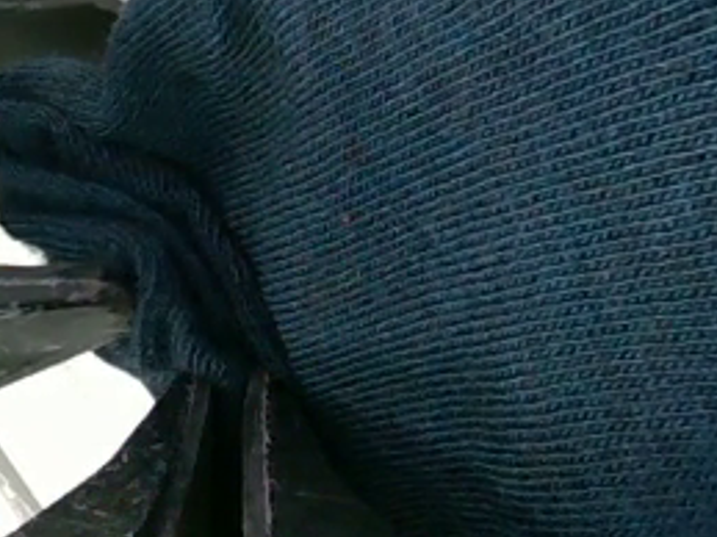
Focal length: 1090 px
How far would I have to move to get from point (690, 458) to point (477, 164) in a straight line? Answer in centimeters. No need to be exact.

3 centimetres

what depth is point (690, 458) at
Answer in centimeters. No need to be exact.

9 centimetres

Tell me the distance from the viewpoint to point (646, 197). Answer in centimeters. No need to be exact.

9 centimetres

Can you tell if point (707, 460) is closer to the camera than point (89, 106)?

yes

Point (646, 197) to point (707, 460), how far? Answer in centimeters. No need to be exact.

2 centimetres

